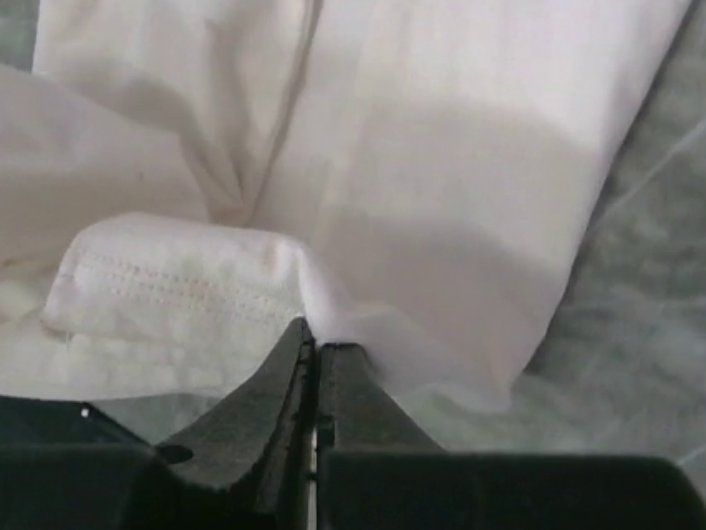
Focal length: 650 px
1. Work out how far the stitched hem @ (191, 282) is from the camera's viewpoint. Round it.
6 inches
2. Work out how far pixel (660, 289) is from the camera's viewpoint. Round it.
8 inches
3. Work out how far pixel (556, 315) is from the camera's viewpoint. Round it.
9 inches
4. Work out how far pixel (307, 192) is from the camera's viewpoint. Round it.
10 inches
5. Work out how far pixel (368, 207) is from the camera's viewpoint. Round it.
9 inches
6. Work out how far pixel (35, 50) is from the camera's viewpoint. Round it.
11 inches
